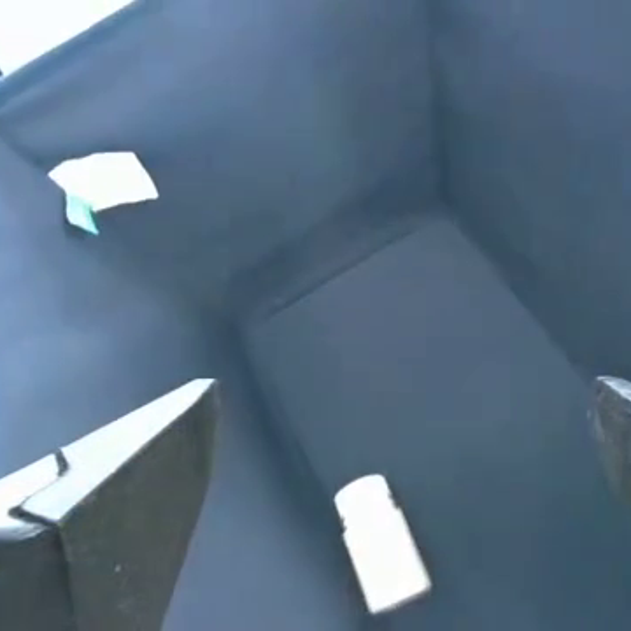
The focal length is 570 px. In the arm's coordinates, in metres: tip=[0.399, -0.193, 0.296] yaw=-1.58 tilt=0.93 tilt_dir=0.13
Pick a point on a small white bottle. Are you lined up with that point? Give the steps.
Small white bottle: at (382, 542)
Where the gripper would land if lowered straight down: (465, 587)
Offset right in the image ~ -0.048 m
Offset up in the image ~ 0.026 m
Image right, in the arm's axes = (cos(yaw), sin(yaw)) = (cos(-1.58), sin(-1.58)) = (-0.009, -1.000)
Image up, in the arm's axes = (-sin(yaw), cos(yaw)) = (1.000, -0.009)
Move = offset right * image right + offset up * image up = -0.048 * (-0.009, -1.000) + 0.026 * (1.000, -0.009) = (0.026, 0.048) m
Goal = tip + move = (0.399, -0.193) + (0.026, 0.048) = (0.425, -0.145) m
Distance to move = sqrt(0.026**2 + 0.048**2) = 0.055 m
Lined up (within 0.02 m)? 0.055 >= 0.02, so no
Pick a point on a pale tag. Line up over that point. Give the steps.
Pale tag: at (102, 183)
Where the gripper would land if lowered straight down: (465, 587)
Offset right in the image ~ -0.167 m
Offset up in the image ~ 0.173 m
Image right, in the arm's axes = (cos(yaw), sin(yaw)) = (cos(-1.58), sin(-1.58)) = (-0.009, -1.000)
Image up, in the arm's axes = (-sin(yaw), cos(yaw)) = (1.000, -0.009)
Move = offset right * image right + offset up * image up = -0.167 * (-0.009, -1.000) + 0.173 * (1.000, -0.009) = (0.175, 0.165) m
Goal = tip + move = (0.399, -0.193) + (0.175, 0.165) = (0.574, -0.028) m
Distance to move = sqrt(0.175**2 + 0.165**2) = 0.241 m
Lined up to begin with (within 0.02 m)? 0.241 >= 0.02, so no
